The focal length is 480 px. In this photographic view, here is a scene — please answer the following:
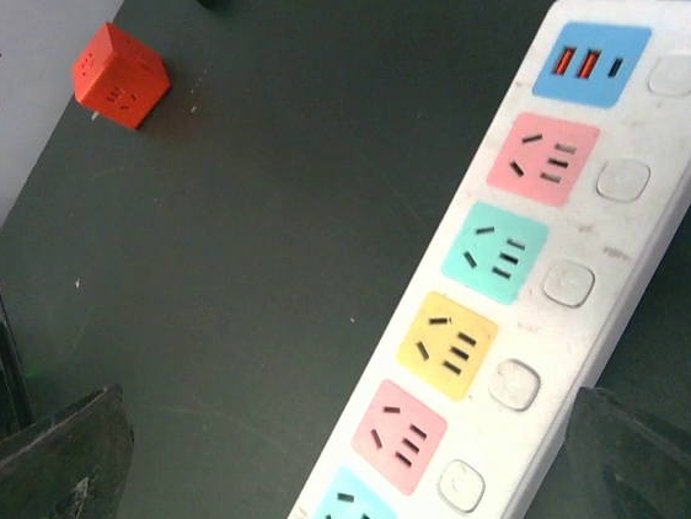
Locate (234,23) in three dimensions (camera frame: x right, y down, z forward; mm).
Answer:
(-96, -203, 405)

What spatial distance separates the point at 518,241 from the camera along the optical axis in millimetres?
188

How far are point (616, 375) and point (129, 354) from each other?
1.078 ft

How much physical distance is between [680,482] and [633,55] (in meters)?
0.168

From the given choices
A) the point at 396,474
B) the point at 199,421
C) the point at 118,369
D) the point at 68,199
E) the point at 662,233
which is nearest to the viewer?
the point at 662,233

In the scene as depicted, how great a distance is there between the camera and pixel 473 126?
0.245 m

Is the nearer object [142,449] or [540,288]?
[540,288]

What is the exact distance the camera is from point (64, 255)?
480 millimetres

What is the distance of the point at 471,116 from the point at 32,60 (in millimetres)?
610

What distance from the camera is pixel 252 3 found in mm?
398

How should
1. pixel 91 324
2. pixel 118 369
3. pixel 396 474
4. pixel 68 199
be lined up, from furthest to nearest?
pixel 68 199 > pixel 91 324 > pixel 118 369 > pixel 396 474

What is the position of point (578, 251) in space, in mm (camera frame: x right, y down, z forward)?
(84, -3, 175)

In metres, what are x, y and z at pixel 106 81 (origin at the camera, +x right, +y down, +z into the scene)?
(-0.209, -0.155, 0.409)

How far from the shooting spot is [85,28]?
0.615 meters

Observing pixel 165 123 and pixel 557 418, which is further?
pixel 165 123

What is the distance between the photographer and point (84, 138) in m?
0.529

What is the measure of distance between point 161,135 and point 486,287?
347 millimetres

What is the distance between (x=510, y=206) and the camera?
19.3cm

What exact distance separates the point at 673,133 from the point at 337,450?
0.178 metres

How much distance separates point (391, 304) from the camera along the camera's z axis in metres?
0.247

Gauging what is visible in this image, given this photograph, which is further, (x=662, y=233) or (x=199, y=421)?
(x=199, y=421)

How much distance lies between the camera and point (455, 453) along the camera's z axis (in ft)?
0.596

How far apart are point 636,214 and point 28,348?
0.530 metres
